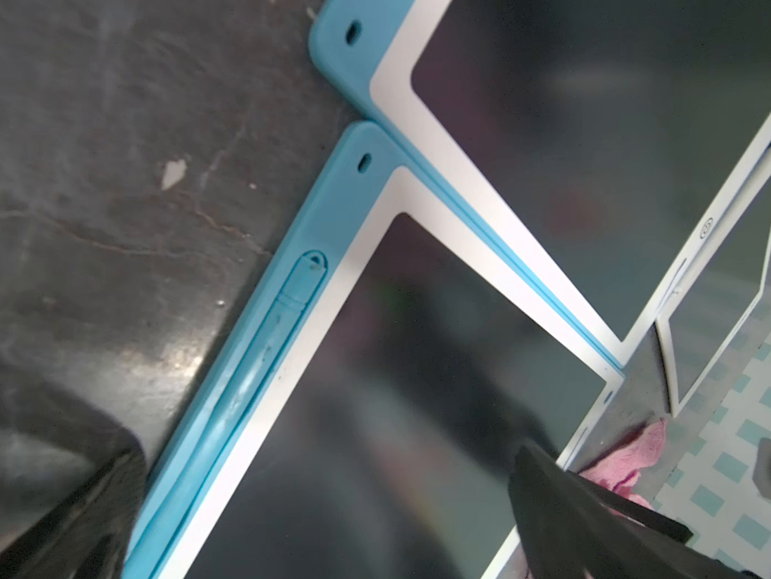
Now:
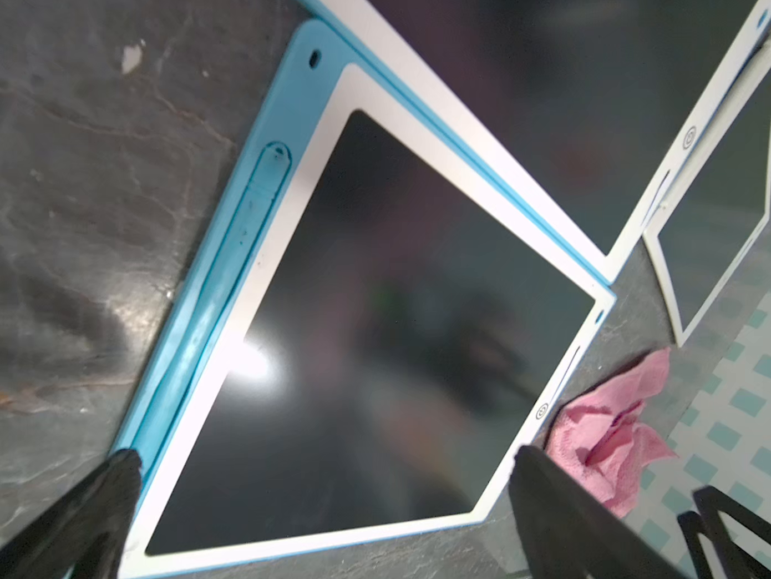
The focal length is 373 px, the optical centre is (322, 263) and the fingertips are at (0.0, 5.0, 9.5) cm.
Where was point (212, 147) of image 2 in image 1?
[250, 261]
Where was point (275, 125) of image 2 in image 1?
[315, 231]
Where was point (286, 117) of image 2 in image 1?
[327, 223]
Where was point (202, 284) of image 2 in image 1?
[215, 403]
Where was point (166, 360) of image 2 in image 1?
[170, 485]
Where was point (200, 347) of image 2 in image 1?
[206, 468]
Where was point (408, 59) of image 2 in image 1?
[458, 161]
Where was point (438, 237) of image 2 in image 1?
[466, 333]
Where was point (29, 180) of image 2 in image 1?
[40, 308]
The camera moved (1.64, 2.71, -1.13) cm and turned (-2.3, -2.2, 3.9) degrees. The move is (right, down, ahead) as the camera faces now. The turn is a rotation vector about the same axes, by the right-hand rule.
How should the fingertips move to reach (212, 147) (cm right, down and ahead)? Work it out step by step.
In image 1: (250, 261)
Lens distortion: small
Without the rotation = (250, 261) rotated by (2.3, 2.2, -3.9) degrees = (264, 250)
Parallax in y = 250 - 147 = 103 px
Pixels from centre = 250 - 263 = -13 px
Depth = (focal length * move down - pixels from centre * move ahead) / parallax = (373 * 2.71 - (-13) * (-1.13)) / 103 = (1010.83 - 14.69) / 103 = 996.14 / 103 = 9.7 cm
Right of the camera ~ -2.9 cm
Down from the camera ~ -2.8 cm
From the fingertips = (right, down, depth) - fingertips = (-2.9, -2.8, 9.7) - (0.0, 5.0, 9.5) = (-2.9, -7.8, 0.2) cm
Between the fingers? no
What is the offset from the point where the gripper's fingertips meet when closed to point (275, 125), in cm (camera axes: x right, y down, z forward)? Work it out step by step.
In image 1: (315, 231)
Lens distortion: small, but non-square pixels can throw off triangulation
Estimated depth ~ 10.9 cm
Right of the camera ~ -1.4 cm
Down from the camera ~ -3.8 cm
From the fingertips = (right, down, depth) - fingertips = (-1.4, -3.8, 10.9) - (0.0, 5.0, 9.5) = (-1.4, -8.8, 1.4) cm
Between the fingers? no
